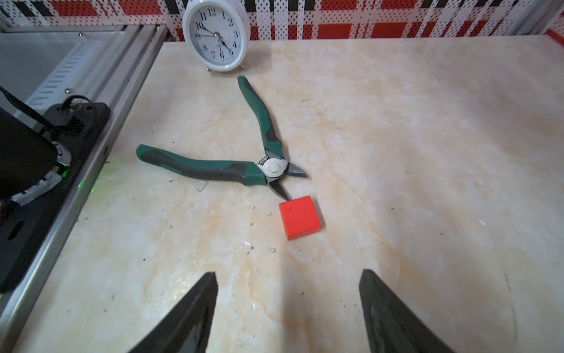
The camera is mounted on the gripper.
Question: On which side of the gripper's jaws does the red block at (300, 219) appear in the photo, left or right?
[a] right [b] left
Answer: [a] right

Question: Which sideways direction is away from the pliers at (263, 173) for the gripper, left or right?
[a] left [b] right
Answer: [b] right

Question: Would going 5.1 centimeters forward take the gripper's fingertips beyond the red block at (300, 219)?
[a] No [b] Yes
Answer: [a] No

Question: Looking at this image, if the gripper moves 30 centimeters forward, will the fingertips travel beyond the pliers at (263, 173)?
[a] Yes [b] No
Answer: [a] Yes

